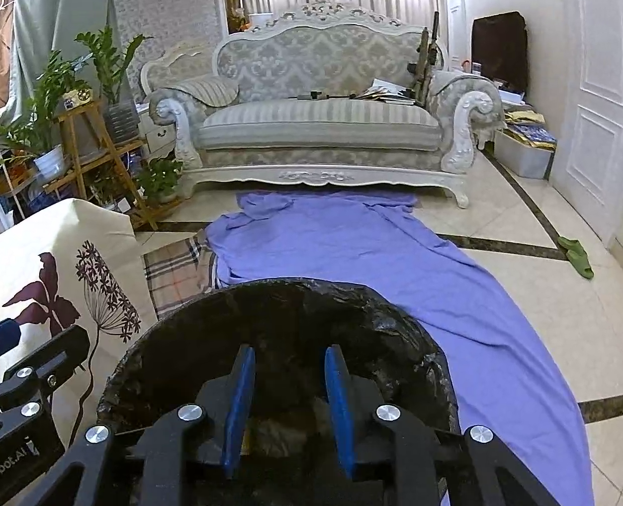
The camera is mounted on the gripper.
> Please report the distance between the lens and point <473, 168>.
1.989 meters
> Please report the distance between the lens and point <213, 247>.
1.301 meters
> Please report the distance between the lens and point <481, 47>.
2.608 meters
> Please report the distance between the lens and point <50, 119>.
0.942 meters
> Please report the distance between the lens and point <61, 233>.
0.286 meters
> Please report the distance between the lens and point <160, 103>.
1.448 meters
